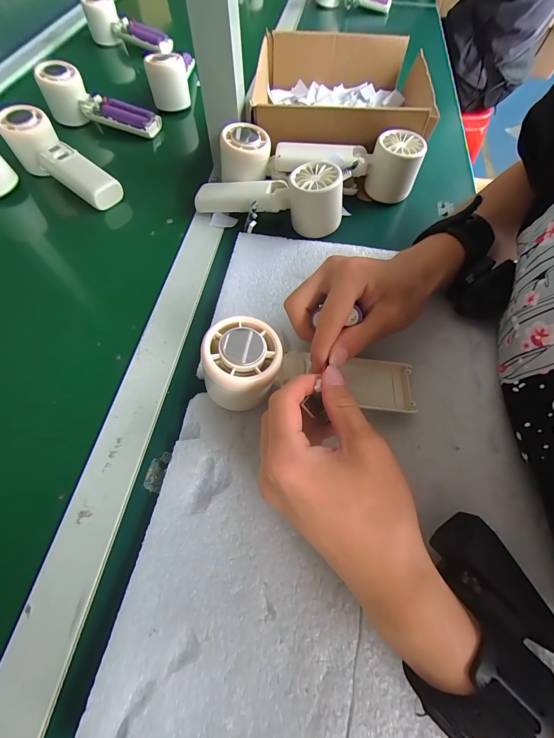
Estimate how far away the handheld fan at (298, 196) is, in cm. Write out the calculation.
Endpoints: (194, 201), (342, 200)
Actual span ≈ 16.0 cm
Span in the image = √((342 − 194)² + (201 − 200)²) = 148 px
Focal length ≈ 310 px
Depth = focal length × actual span ÷ span in the image = 310 × 16.0 ÷ 148 = 33.5 cm
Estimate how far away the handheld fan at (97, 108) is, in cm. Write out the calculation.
Endpoints: (35, 67), (155, 137)
Actual span ≈ 19.9 cm
Span in the image = √((155 − 35)² + (137 − 67)²) = 139 px
Depth = focal length × actual span ÷ span in the image = 310 × 19.9 ÷ 139 = 44.4 cm
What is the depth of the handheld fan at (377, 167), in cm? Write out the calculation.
Endpoints: (276, 145), (416, 179)
Actual span ≈ 16.9 cm
Span in the image = √((416 − 276)² + (179 − 145)²) = 144 px
Depth = focal length × actual span ÷ span in the image = 310 × 16.9 ÷ 144 = 36.4 cm
